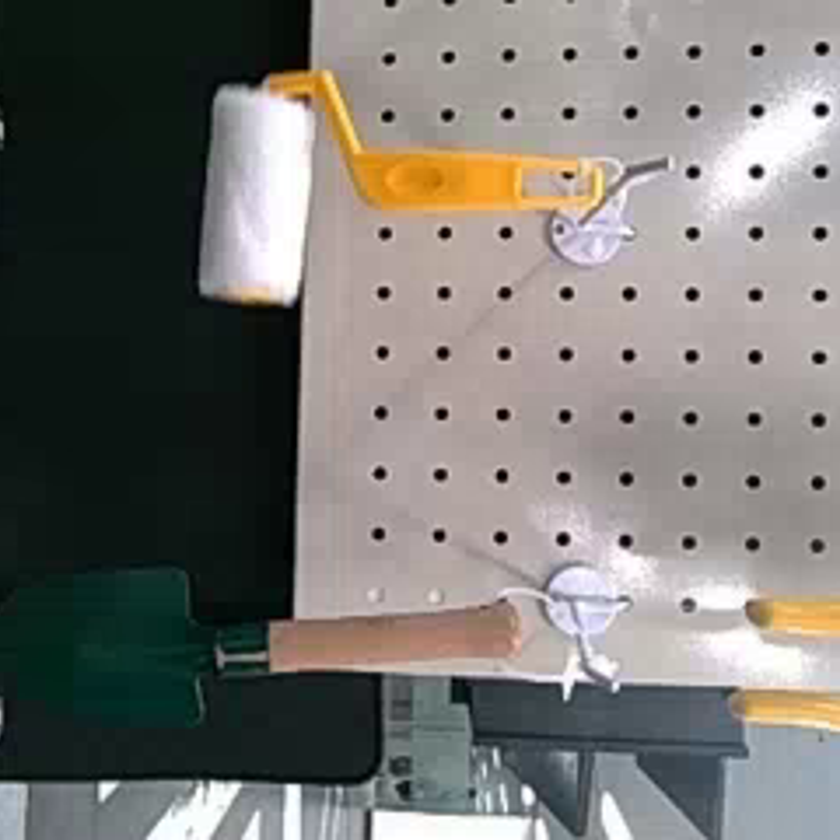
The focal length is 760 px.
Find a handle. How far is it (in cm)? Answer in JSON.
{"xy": [456, 635], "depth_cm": 26.6}
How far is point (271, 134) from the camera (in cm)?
28.4
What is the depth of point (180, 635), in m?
0.272
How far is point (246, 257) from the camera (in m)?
0.290
